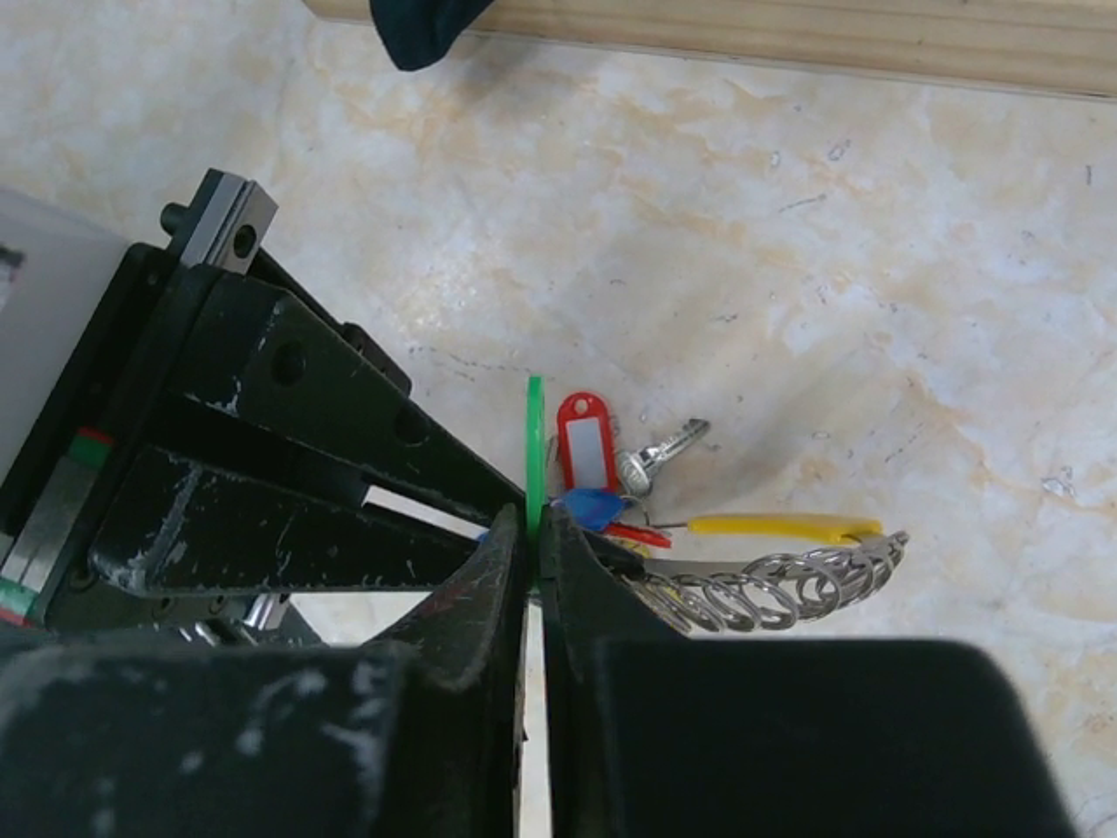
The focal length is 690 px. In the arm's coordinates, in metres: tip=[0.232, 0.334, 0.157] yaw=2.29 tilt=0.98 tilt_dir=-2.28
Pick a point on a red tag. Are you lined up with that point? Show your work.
Red tag: pixel (587, 458)
Going straight down, the gripper lands at: (543, 517)
Error right in the picture ≈ -0.011 m (measured parallel to the ground, though from here the point appears right of the landing spot)
Error up in the picture ≈ 0.019 m
Picture right, in the arm's axes = (cos(yaw), sin(yaw)) = (cos(2.29), sin(2.29)) = (-0.659, 0.752)
Picture up, in the arm's axes = (-sin(yaw), cos(yaw)) = (-0.752, -0.659)
Move = error right * picture right + error up * picture up = -0.011 * (-0.659, 0.752) + 0.019 * (-0.752, -0.659) = (-0.007, -0.021) m
Goal = tip + move = (0.232, 0.334) + (-0.007, -0.021) = (0.225, 0.313) m
Distance to move = sqrt((-0.007)^2 + (-0.021)^2) = 0.022 m
Lined up (within 0.02 m)? 0.022 >= 0.02, so no
